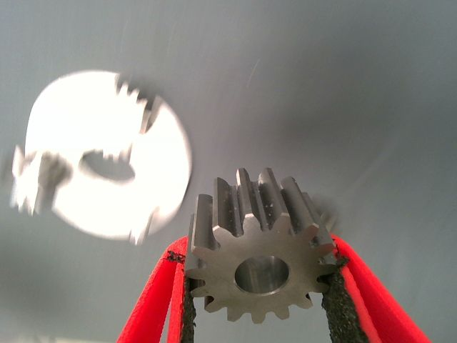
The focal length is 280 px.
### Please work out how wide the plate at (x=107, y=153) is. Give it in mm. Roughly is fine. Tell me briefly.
Around 133 mm, I'd say.

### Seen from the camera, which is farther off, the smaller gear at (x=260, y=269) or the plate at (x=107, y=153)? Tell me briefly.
The plate.

